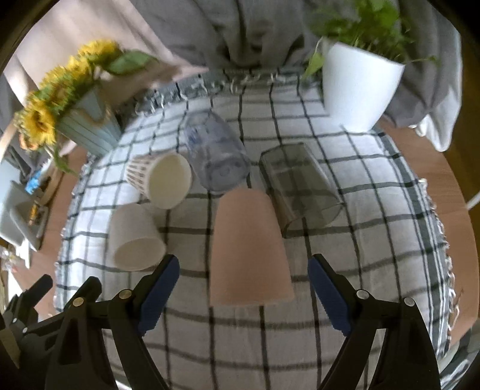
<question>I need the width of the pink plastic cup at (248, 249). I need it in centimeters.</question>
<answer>Approximately 6 centimeters.</answer>
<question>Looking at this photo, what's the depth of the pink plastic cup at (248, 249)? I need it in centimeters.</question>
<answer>Maybe 14 centimeters.</answer>
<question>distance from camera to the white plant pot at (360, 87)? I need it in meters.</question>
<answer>Its depth is about 0.19 meters.</answer>
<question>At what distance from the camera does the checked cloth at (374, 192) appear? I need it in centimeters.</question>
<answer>Approximately 21 centimeters.</answer>
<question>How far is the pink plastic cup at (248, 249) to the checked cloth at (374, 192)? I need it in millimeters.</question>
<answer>Close to 202 millimeters.</answer>
